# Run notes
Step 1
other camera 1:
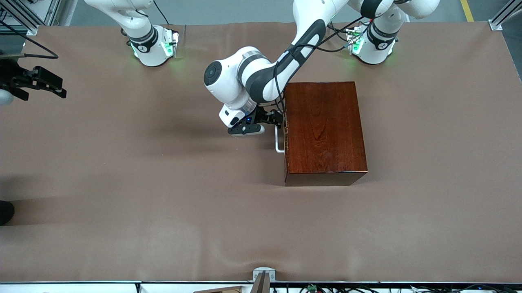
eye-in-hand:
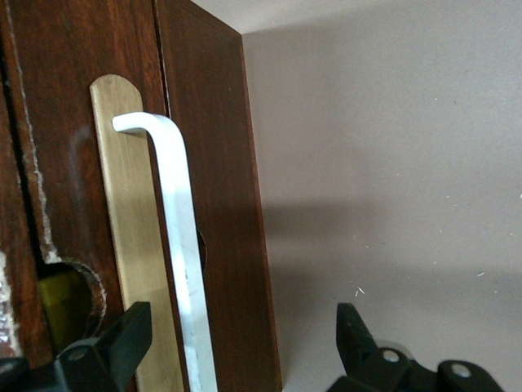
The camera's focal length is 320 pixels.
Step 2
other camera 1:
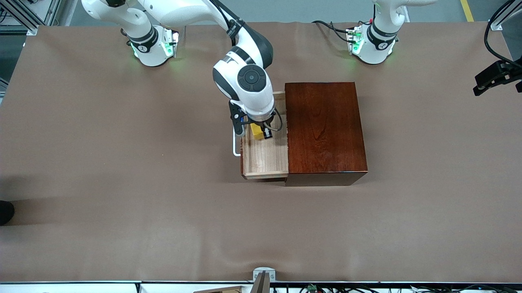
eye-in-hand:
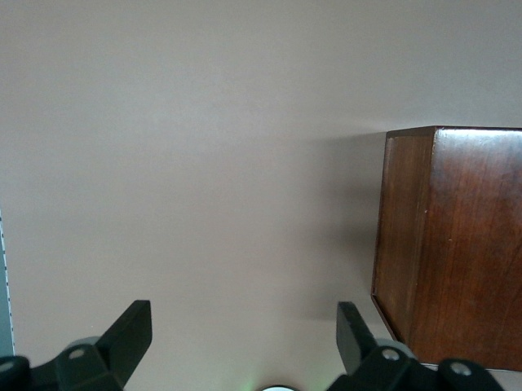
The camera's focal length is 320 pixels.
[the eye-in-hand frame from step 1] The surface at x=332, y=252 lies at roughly twenty-eight centimetres from the camera.
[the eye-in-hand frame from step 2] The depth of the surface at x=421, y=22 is fifty-eight centimetres.
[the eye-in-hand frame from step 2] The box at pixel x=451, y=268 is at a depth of forty-three centimetres.
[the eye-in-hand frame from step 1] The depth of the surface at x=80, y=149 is fourteen centimetres.
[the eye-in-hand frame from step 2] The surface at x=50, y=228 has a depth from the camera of seventy-one centimetres.
